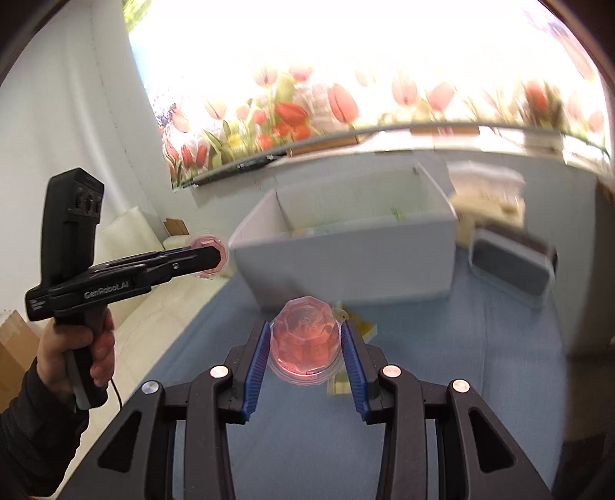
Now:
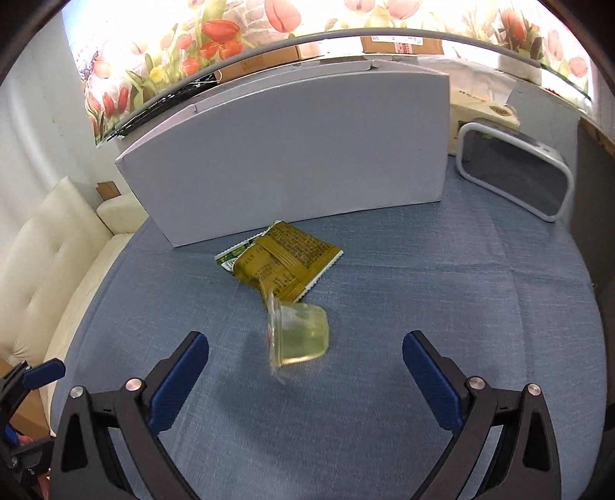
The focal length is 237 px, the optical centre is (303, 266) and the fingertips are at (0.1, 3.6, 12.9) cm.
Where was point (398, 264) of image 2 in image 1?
[409, 337]
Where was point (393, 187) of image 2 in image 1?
[415, 283]
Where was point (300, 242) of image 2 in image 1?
[350, 317]
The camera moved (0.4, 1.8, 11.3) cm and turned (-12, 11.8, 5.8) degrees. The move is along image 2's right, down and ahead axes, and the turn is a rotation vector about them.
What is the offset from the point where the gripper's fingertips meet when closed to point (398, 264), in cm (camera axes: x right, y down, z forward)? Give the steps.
Match in image 1: (409, 337)
Lens distortion: too large to triangulate
Depth ≈ 16.5 cm
Right of the camera ≈ 7.1 cm
Down from the camera ≈ -0.2 cm
From the fingertips = (right, down, depth) − fingertips = (7.1, -0.2, 16.5) − (0.1, 3.6, 12.9) = (7.0, -3.8, 3.6) cm
Between the fingers? no
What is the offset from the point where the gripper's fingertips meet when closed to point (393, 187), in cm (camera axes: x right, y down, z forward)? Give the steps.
Match in image 1: (415, 283)
Lens distortion: too large to triangulate
Depth ≈ 18.6 cm
Right of the camera ≈ 7.7 cm
Down from the camera ≈ -6.8 cm
From the fingertips = (right, down, depth) − fingertips = (7.7, -6.8, 18.6) − (0.1, 3.6, 12.9) = (7.6, -10.4, 5.7) cm
Between the fingers? no
